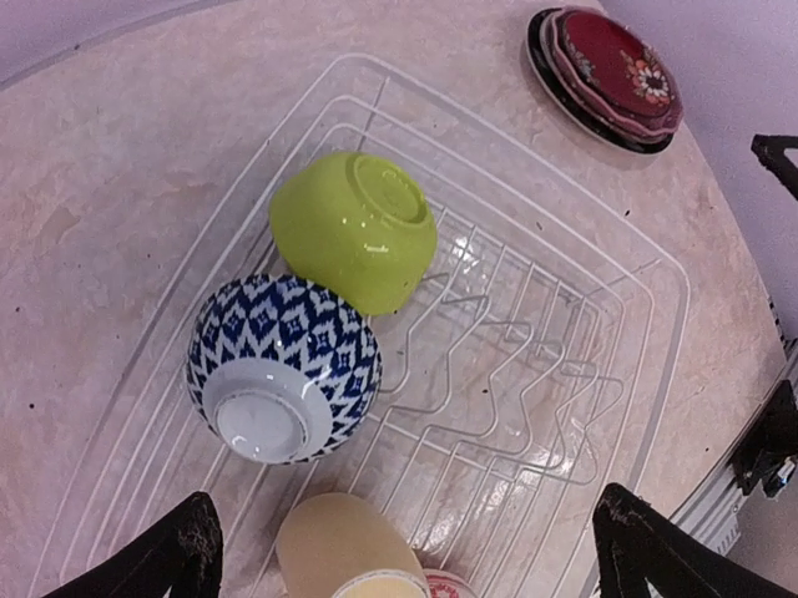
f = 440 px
[request] In the real world, how wide is the blue-patterned bowl @ 283,368? Use centimeters. Digits only.
[reply] 10.0
[request] Which is farther out, the blue-patterned bowl @ 283,368 or the black plate?
[reply] black plate
[request] What's the camera depth reading for the lime green bowl @ 353,223? Use centimeters. Digits only.
[reply] 23.2
